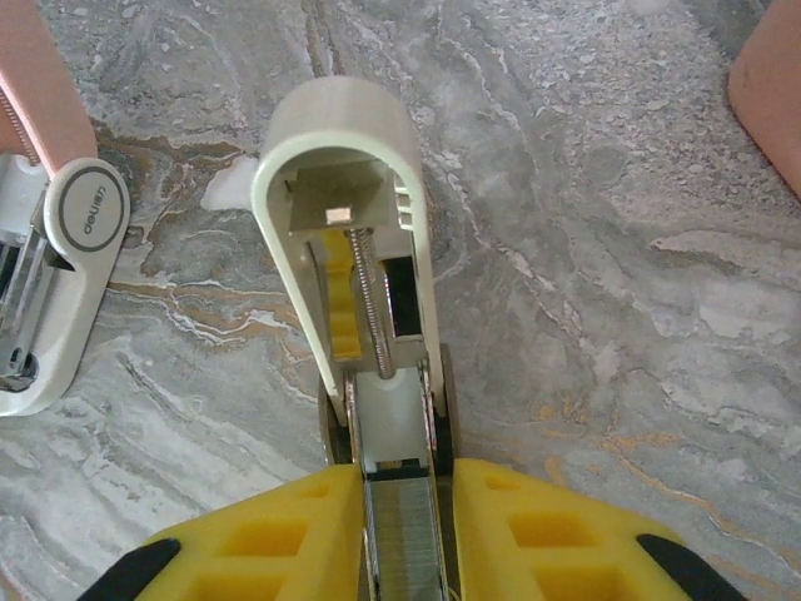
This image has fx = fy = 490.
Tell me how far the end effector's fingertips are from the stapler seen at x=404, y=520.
0.9 centimeters
